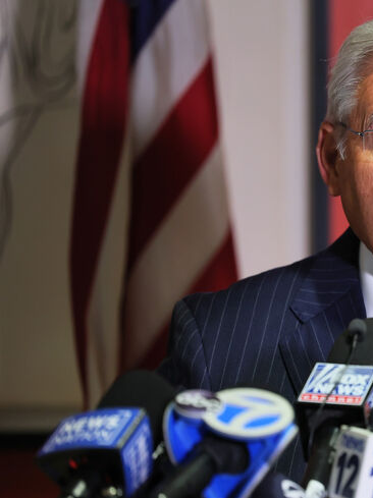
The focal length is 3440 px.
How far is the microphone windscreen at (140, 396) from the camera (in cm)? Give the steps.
Endpoints: (98, 403), (161, 437)
Real size ≈ 6.0 cm
Size in pixels = √((161 − 98)² + (437 − 403)²) = 72 px
Distance = focal length × real size / size in pixels = 3440 × 6.0 / 72 = 286.7 cm
